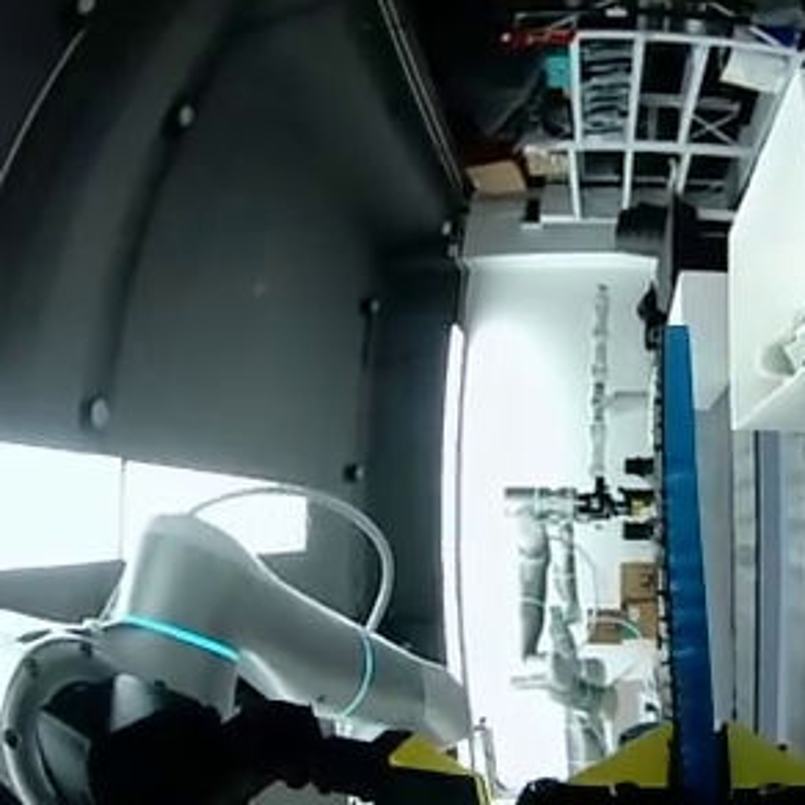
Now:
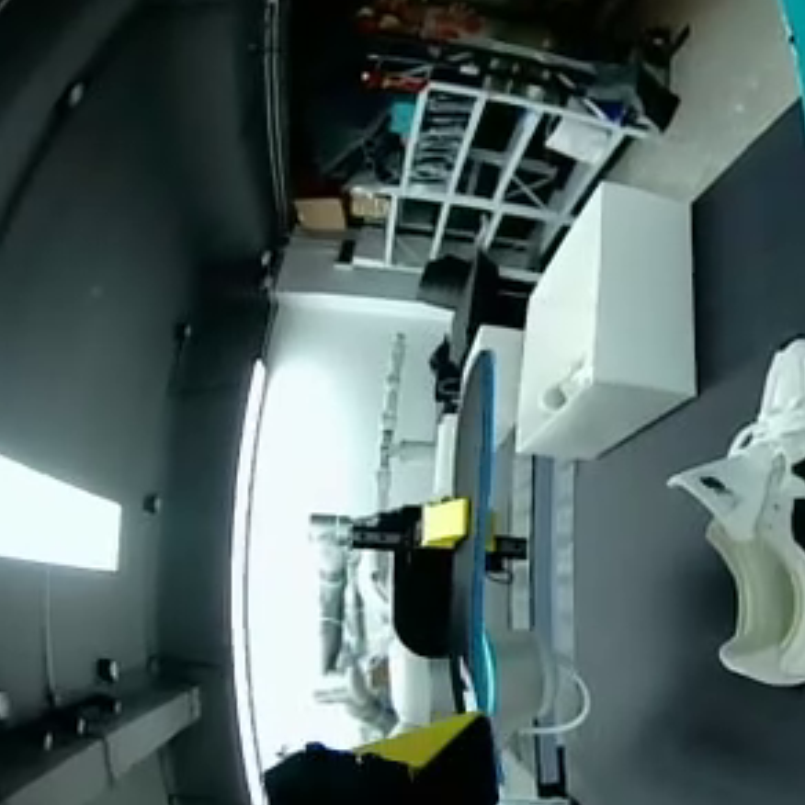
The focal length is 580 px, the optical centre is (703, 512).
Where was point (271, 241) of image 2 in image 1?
[450, 210]
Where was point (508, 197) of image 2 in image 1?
[693, 137]
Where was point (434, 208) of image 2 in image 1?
[616, 157]
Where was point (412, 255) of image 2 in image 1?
[602, 206]
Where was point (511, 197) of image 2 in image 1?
[696, 137]
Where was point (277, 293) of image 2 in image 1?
[464, 259]
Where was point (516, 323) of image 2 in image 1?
[719, 266]
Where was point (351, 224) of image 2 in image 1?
[531, 184]
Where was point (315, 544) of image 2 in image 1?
[512, 519]
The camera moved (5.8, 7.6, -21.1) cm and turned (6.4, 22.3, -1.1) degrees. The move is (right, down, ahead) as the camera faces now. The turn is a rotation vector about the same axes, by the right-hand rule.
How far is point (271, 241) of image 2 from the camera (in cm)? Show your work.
Same point in image 1: (450, 210)
Lens distortion: too large to triangulate
Depth by eye ≈ 369.5 cm
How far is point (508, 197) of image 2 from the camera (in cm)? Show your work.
Same point in image 1: (693, 137)
Lens distortion: too large to triangulate
Depth by eye ≈ 384.4 cm
